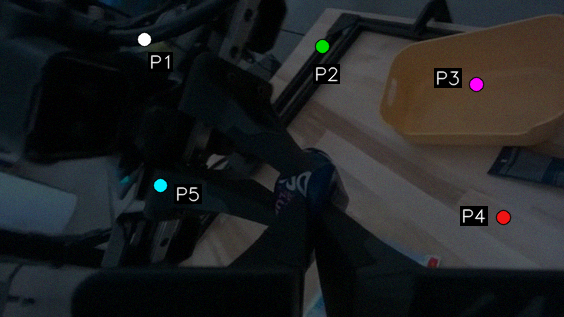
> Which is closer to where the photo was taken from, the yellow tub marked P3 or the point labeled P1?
point labeled P1
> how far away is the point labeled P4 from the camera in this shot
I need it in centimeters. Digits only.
33.8
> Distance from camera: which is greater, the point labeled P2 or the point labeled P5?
point labeled P2
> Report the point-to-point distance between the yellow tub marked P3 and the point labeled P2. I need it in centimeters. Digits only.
35.8
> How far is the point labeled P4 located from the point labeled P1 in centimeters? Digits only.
40.7
